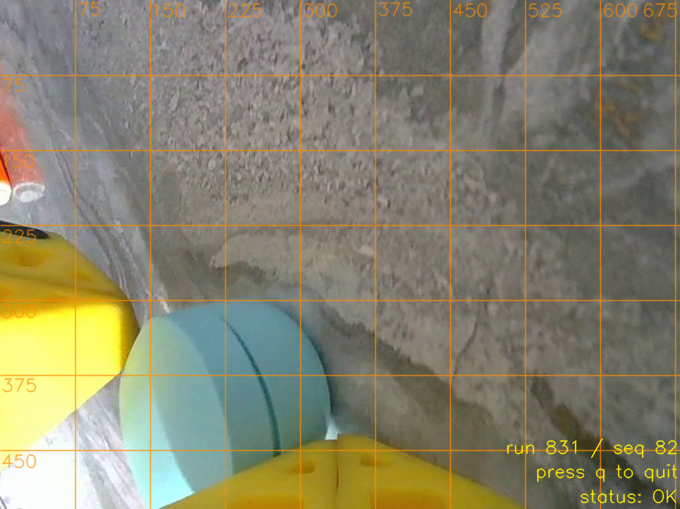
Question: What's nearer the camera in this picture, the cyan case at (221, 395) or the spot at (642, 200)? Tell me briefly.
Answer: That would be the spot at (642, 200).

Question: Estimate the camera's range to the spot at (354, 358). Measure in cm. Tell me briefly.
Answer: Around 9.1 cm.

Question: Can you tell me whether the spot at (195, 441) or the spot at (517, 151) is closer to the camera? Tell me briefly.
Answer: The spot at (517, 151) is in front.

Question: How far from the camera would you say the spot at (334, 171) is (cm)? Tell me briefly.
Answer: 8.6 cm.

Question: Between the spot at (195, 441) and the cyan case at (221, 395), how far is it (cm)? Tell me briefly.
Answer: I get 1.2 cm.

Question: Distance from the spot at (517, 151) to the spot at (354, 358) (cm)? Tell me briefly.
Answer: Estimated: 4.7 cm.

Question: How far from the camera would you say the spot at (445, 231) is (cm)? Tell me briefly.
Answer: 7.2 cm or so.

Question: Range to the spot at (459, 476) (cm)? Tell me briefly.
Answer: It's 7.7 cm away.

